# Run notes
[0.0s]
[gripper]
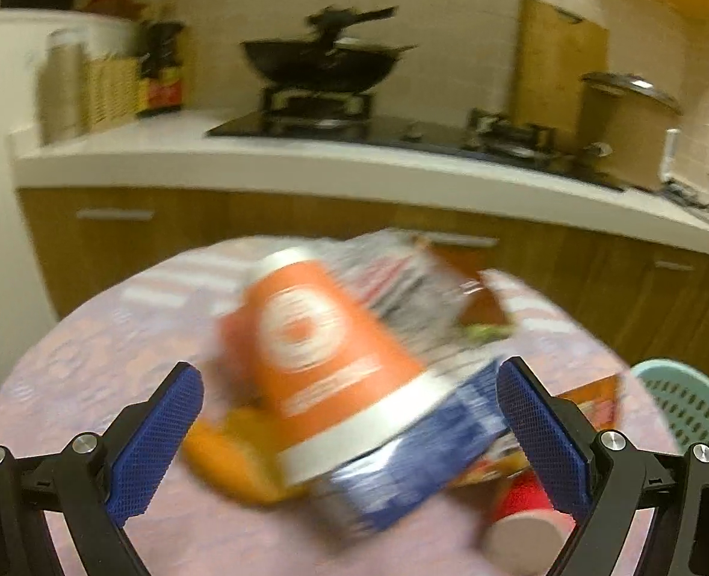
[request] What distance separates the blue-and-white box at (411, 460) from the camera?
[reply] 16 cm.
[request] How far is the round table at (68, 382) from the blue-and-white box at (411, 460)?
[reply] 25 cm.
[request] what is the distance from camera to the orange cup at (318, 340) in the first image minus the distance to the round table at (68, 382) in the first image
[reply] -4 cm.
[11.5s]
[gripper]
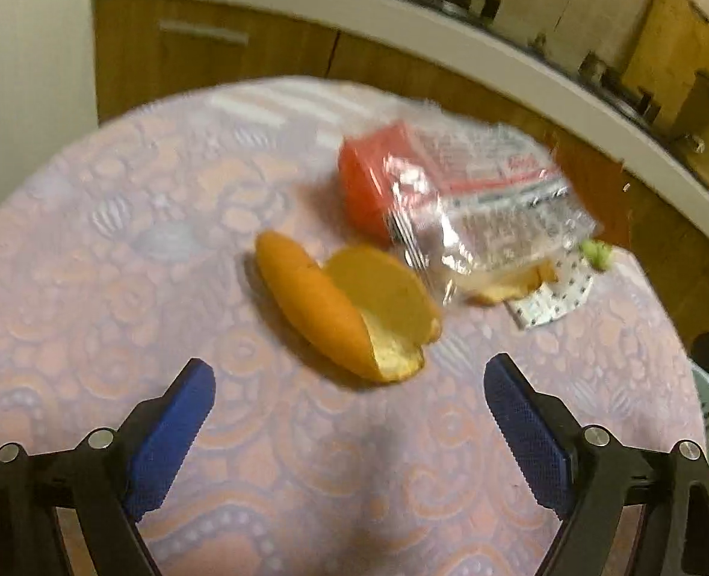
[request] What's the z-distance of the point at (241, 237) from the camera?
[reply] 19 cm.
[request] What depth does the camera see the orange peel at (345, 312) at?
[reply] 15 cm.
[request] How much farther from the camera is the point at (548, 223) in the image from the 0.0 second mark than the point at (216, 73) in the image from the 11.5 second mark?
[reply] 7 cm.
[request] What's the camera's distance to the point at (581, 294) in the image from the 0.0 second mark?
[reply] 55 cm.
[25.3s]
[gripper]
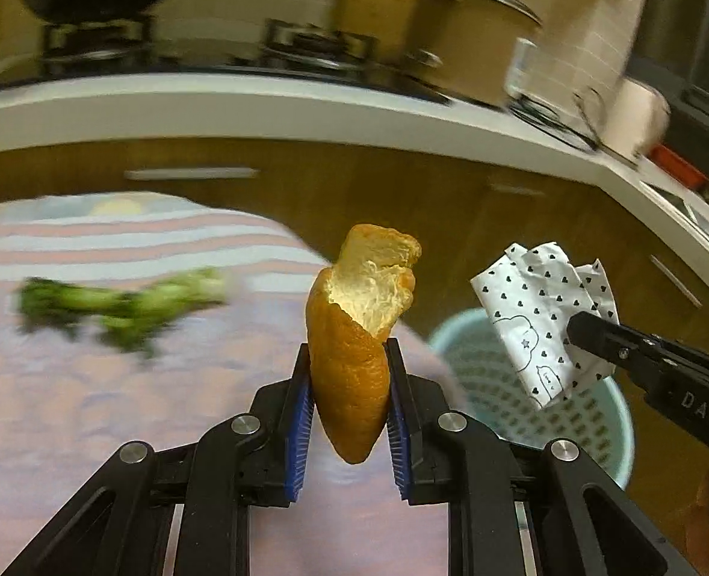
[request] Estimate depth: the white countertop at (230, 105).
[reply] 32 cm.
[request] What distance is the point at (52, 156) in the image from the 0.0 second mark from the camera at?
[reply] 39 cm.
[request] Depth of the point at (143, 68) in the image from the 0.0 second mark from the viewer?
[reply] 61 cm.
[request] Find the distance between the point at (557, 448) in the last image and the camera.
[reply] 7 cm.
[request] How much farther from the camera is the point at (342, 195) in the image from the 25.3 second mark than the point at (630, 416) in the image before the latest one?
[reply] 27 cm.
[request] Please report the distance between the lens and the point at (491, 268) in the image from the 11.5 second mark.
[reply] 18 cm.
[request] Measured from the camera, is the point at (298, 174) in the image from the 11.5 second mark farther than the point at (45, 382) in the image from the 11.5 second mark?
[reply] Yes.
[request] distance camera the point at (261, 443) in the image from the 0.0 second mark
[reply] 19 cm.
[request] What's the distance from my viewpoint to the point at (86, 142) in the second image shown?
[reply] 19 cm.
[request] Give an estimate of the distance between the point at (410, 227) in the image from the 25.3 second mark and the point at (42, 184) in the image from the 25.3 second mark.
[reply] 50 cm.
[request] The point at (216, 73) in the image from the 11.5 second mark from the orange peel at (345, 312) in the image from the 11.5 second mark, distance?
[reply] 43 cm.
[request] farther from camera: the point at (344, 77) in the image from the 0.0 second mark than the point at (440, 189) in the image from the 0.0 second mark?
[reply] Yes.
